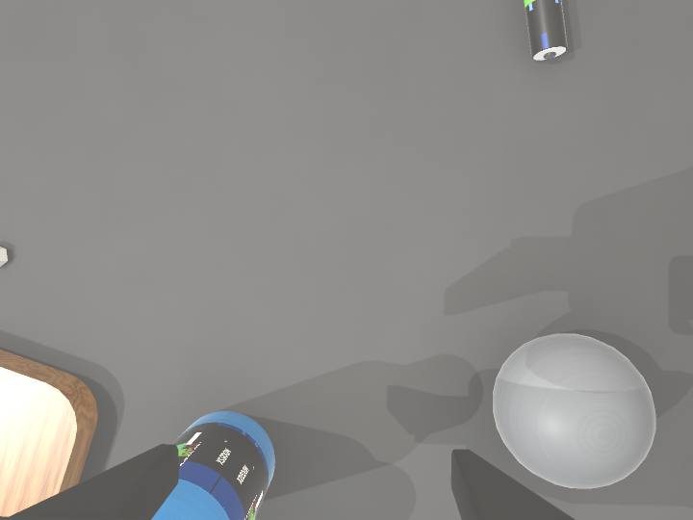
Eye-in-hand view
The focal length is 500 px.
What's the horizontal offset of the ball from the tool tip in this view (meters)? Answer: 0.083 metres to the right
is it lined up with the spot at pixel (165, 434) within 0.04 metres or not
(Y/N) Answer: N
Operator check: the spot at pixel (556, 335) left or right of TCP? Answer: Right
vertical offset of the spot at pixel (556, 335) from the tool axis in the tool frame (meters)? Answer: 0.019 metres up
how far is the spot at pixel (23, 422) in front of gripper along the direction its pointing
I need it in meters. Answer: 0.093 metres
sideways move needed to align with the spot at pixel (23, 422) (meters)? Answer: 0.144 metres to the left
